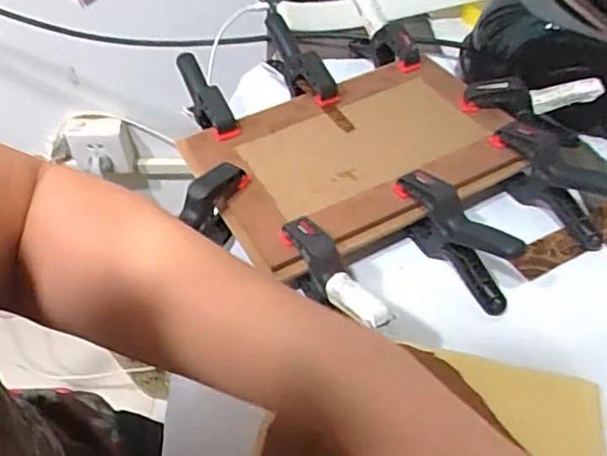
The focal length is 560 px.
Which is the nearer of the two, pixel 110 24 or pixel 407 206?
pixel 407 206

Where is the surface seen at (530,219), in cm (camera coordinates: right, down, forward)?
(18.7, -0.7, 46.0)

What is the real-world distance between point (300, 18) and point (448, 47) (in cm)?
17.3

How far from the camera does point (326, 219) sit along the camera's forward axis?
1.303 ft

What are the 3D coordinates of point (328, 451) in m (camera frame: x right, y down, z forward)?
(0.012, 0.107, 0.268)

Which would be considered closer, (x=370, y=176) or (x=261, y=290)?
(x=261, y=290)

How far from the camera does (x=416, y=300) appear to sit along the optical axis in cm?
40.5

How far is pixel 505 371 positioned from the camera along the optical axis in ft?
0.94

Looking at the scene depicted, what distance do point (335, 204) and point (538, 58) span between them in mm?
250

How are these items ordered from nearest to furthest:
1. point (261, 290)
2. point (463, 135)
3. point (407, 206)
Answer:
point (261, 290)
point (407, 206)
point (463, 135)

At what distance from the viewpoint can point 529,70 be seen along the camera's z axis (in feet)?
1.68

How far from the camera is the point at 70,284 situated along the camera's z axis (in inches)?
10.71

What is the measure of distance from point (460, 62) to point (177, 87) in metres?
0.43

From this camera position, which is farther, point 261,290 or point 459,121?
point 459,121

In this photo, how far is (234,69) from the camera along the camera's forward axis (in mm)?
669

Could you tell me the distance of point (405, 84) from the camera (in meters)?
0.51

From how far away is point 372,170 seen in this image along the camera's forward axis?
432mm

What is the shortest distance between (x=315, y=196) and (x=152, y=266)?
18.5cm

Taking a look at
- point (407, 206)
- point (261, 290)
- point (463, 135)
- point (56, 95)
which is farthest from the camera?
point (56, 95)

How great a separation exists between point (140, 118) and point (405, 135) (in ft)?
1.84

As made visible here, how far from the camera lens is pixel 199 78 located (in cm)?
51.1

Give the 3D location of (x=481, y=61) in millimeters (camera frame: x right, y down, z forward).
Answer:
(171, -160, 538)

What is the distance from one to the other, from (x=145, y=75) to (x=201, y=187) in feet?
1.59
